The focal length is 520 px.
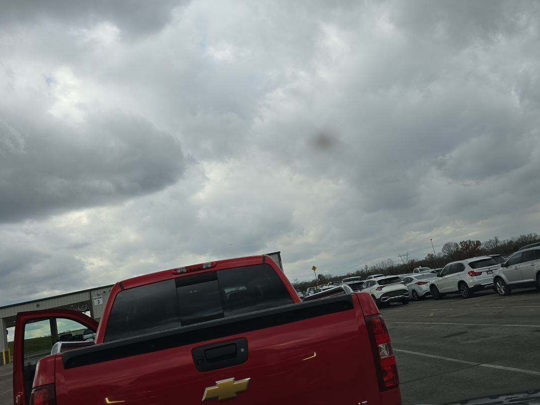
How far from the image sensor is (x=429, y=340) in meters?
12.9

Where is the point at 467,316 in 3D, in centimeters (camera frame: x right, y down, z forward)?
(628, 362, 1677)

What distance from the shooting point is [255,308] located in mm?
4506

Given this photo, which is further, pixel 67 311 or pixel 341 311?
pixel 67 311

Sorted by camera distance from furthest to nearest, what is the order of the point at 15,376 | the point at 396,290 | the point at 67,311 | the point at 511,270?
1. the point at 396,290
2. the point at 511,270
3. the point at 67,311
4. the point at 15,376

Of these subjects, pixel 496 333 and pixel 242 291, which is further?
pixel 496 333

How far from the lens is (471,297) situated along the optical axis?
2588 cm

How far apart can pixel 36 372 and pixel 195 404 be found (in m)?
0.82

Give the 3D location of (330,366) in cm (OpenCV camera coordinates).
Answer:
(33, 88, 286)

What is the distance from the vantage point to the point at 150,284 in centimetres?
450

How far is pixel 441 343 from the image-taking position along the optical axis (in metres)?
12.1

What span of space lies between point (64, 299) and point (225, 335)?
54.2 meters

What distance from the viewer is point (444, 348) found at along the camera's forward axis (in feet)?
37.0

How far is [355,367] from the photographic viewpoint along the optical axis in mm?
2906

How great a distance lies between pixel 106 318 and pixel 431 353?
8426 mm

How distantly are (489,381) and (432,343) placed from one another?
5.15 m

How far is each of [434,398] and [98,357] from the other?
18.5 ft

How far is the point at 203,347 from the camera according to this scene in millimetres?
2730

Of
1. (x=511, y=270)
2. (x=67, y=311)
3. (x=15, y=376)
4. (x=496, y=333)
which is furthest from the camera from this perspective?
(x=511, y=270)

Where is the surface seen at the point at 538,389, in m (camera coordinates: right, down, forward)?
(1.58, 1.09, 3.11)

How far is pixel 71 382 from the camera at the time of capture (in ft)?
8.61

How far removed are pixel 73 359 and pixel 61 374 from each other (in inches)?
3.4

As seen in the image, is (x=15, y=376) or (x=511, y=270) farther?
(x=511, y=270)
